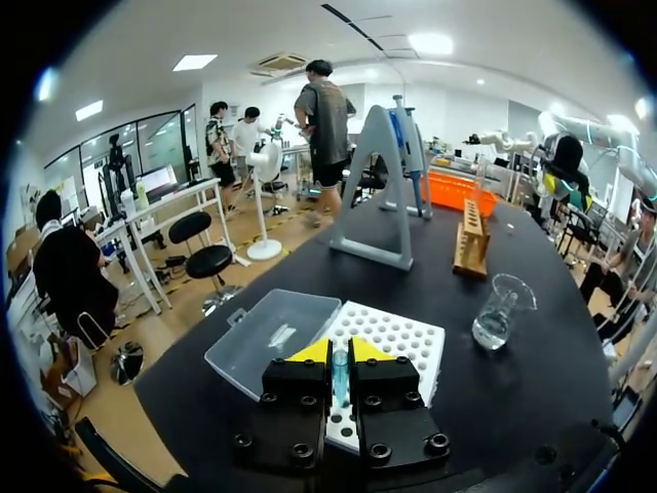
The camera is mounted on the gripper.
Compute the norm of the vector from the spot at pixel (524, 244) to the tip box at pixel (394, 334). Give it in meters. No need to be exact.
0.6

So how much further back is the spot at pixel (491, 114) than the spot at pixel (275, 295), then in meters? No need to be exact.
3.0

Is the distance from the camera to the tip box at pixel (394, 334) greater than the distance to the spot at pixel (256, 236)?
No.

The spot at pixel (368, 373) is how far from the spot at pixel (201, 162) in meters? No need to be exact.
5.2

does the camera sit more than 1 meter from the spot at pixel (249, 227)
Yes.

